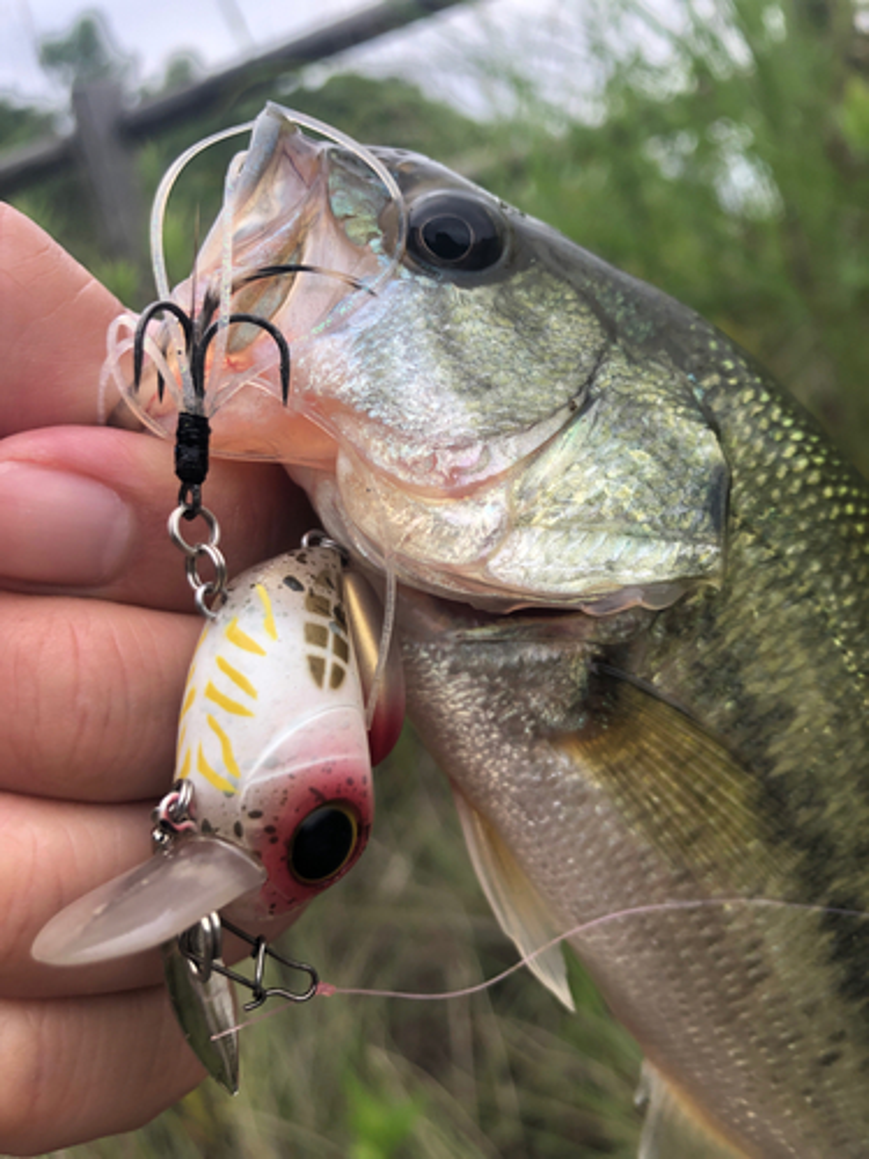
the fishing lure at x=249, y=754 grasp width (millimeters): 16
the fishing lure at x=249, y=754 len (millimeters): 63
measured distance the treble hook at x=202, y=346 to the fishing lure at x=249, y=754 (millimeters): 36
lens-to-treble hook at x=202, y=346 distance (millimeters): 105
